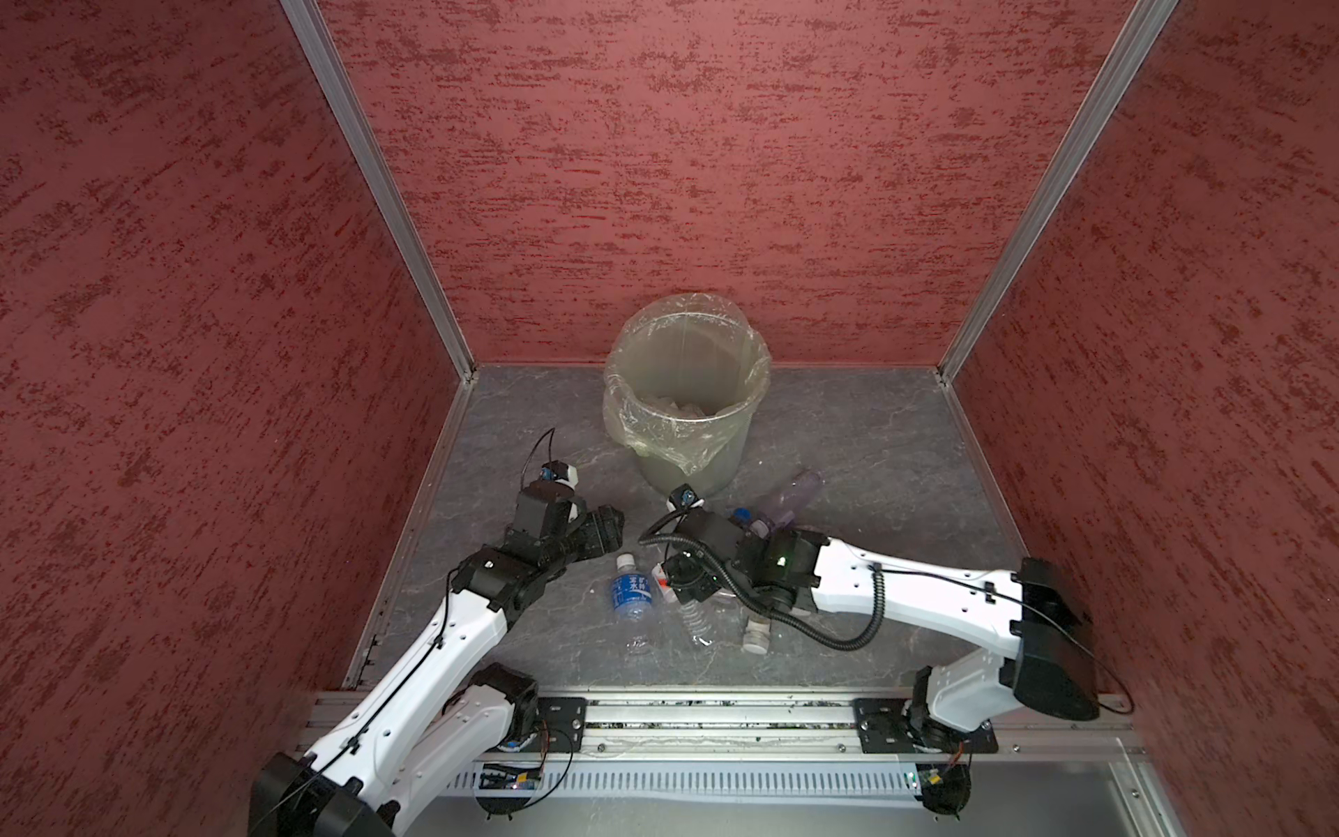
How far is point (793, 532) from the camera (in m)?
0.557
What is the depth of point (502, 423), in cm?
113.4
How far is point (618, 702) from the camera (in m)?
0.793
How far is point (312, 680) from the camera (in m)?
0.772
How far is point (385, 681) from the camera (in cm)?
46.1
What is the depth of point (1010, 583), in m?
0.448
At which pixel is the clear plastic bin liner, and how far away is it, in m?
(683, 369), 1.024 m
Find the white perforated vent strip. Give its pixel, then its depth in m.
(456, 782), 0.562 m
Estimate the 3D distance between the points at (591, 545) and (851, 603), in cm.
36.7
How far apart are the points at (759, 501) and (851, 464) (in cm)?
22.7
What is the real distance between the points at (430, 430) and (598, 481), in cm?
40.4
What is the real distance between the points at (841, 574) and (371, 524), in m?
0.835
